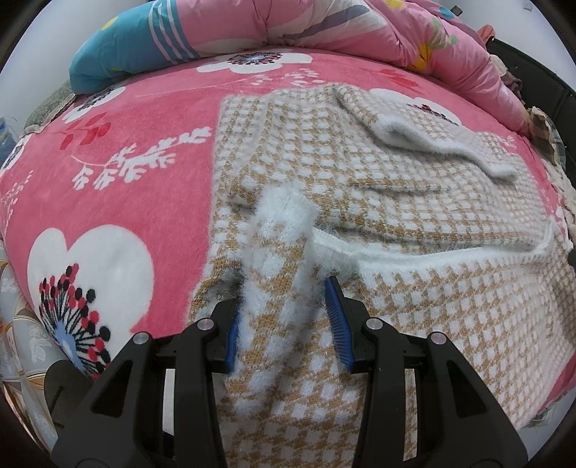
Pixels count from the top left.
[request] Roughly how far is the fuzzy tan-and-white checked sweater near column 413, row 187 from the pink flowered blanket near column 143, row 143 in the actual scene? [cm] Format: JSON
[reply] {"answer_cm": 26}
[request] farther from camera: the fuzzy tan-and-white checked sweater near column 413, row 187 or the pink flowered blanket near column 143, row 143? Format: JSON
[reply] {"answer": "pink flowered blanket"}
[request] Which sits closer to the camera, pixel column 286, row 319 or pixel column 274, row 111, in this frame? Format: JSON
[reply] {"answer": "pixel column 286, row 319"}
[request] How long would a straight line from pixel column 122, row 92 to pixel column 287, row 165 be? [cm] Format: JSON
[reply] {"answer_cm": 50}
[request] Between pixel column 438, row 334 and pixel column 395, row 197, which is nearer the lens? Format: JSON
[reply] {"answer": "pixel column 438, row 334"}
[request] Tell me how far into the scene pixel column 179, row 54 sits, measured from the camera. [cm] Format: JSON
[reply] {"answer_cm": 36}
